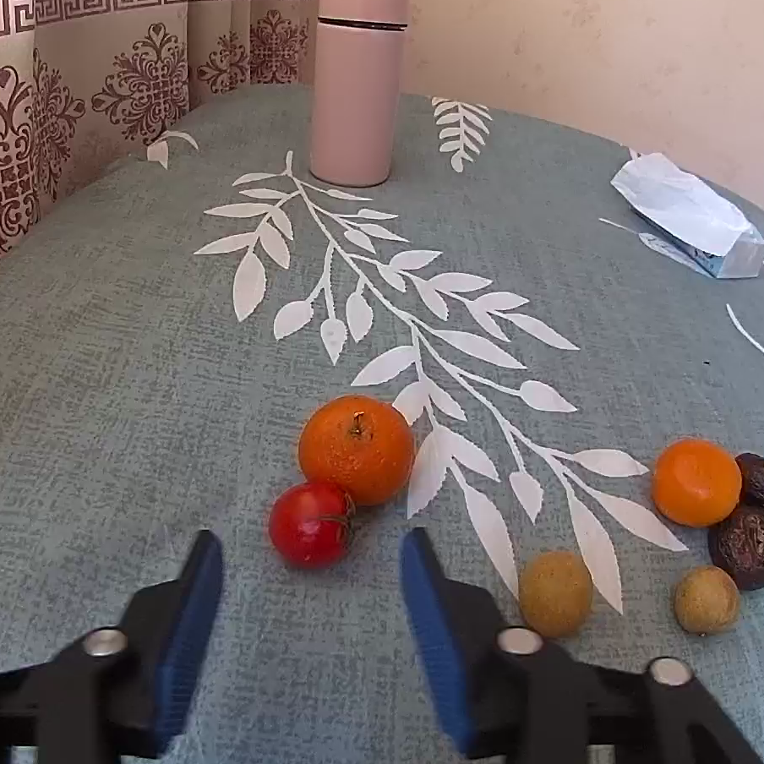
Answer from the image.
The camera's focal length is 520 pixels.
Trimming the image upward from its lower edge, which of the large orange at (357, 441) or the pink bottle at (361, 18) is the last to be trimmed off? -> the pink bottle
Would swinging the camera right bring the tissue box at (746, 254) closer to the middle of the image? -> yes
